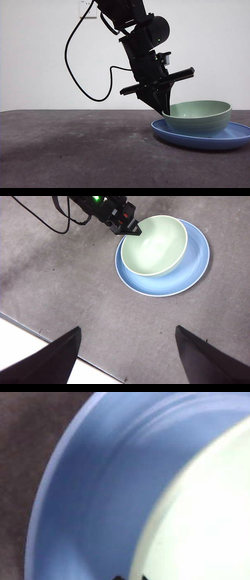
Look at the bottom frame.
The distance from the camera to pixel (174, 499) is 0.098 m.
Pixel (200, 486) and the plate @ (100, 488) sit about 0.043 m from each other.
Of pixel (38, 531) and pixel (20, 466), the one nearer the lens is pixel (38, 531).
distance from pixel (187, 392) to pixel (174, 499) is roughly 0.088 m
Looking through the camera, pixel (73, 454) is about 0.144 m away.
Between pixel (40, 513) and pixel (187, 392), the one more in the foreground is pixel (40, 513).
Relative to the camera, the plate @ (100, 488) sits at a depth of 0.159 m.
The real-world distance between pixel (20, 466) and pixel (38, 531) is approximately 0.038 m.
